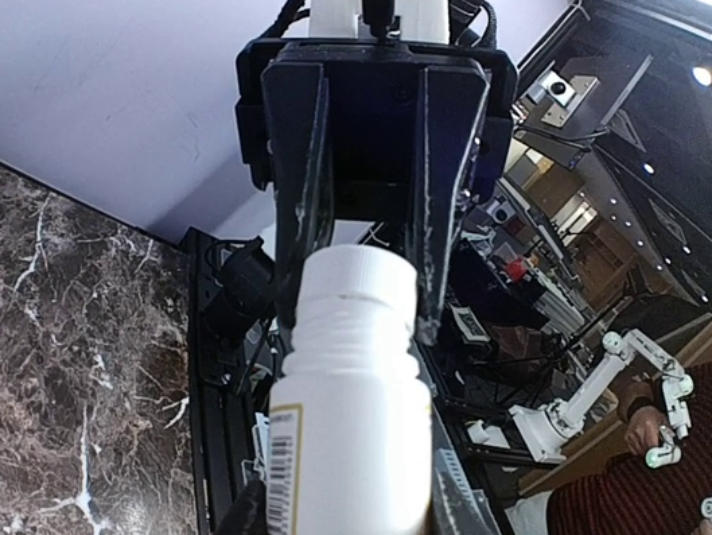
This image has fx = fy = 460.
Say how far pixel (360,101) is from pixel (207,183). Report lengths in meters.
The actual distance between pixel (360,101) and pixel (207,183) is close to 0.601 meters.

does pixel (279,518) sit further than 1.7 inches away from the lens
yes

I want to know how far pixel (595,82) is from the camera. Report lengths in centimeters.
From the lens, pixel (595,82) is about 65.6 centimeters away.

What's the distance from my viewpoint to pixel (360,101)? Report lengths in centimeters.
In this image, the depth of pixel (360,101) is roughly 14.8 centimeters.

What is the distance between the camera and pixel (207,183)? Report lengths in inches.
The camera is separated from pixel (207,183) by 27.4 inches.

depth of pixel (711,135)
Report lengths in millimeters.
In camera coordinates, pixel (711,135) has a depth of 3296 millimeters.

